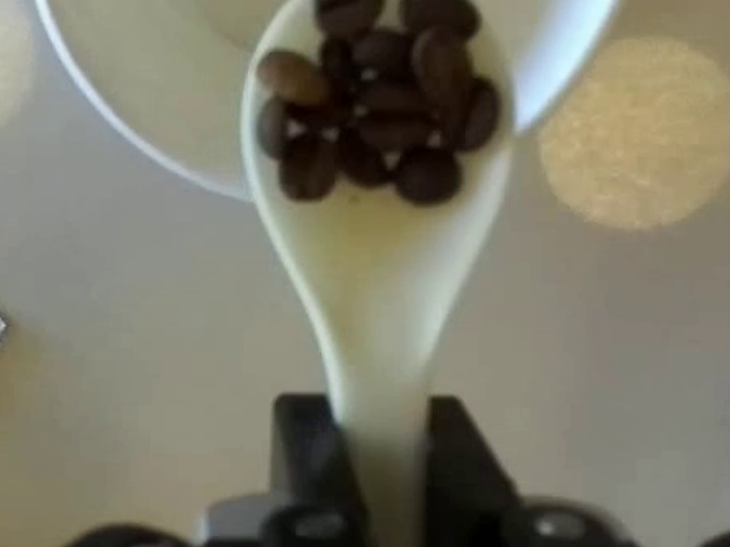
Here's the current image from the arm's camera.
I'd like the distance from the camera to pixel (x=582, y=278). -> Maybe 31.5 centimeters.
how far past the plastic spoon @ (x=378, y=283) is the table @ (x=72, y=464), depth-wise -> 15.6 centimeters farther.
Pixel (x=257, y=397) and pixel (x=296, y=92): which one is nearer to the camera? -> The nearer one is pixel (x=296, y=92).
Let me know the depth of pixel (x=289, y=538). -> Estimated at 12.5 centimeters.
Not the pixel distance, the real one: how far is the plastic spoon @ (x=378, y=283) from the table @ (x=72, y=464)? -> About 18.3 centimeters apart.
